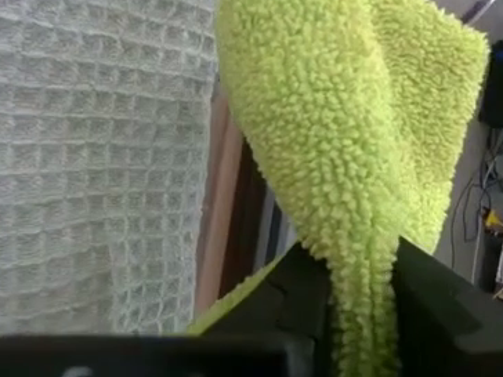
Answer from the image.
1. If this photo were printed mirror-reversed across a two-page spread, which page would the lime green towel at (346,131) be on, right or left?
Left
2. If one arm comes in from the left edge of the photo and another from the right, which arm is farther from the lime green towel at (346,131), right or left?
Left
